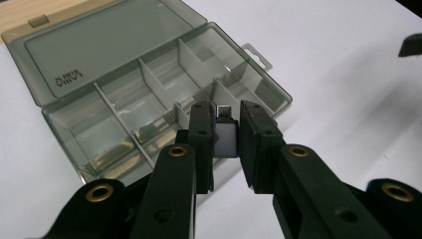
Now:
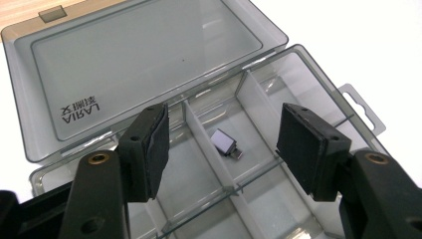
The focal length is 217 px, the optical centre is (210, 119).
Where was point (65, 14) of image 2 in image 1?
[48, 21]
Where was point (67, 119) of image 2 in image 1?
[60, 84]
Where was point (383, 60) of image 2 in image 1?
[281, 33]
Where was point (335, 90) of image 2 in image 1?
[239, 47]
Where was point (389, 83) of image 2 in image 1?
[286, 47]
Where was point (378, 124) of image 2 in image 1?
[268, 65]
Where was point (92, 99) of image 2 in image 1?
[76, 70]
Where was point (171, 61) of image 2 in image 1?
[131, 46]
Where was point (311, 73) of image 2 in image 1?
[222, 39]
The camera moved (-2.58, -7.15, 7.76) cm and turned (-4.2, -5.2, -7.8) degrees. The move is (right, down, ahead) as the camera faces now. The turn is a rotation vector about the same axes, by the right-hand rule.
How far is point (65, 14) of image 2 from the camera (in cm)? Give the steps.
Same point in image 1: (48, 21)
Lens distortion: small
Without the rotation = (48, 21) rotated by (4.2, 5.2, 7.8) degrees = (86, -12)
Shift in y = -12 - 14 = -26 px
Pixels from centre = -12 - 119 = -131 px
Depth = (focal length × move down - pixels from centre × move ahead) / shift = (217 × (-7.15) - (-131) × 7.76) / (-26) = (-1551.55 - (-1016.56)) / (-26) = -534.99 / (-26) = 20.6 cm
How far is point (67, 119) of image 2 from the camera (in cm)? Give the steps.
Same point in image 1: (60, 84)
Lens distortion: small
Without the rotation = (60, 84) rotated by (4.2, 5.2, 7.8) degrees = (92, 52)
Shift in y = 52 - 119 = -67 px
Pixels from centre = 52 - 119 = -67 px
Depth = (focal length × move down - pixels from centre × move ahead) / shift = (217 × (-7.15) - (-67) × 7.76) / (-67) = (-1551.55 - (-519.92)) / (-67) = -1031.63 / (-67) = 15.4 cm
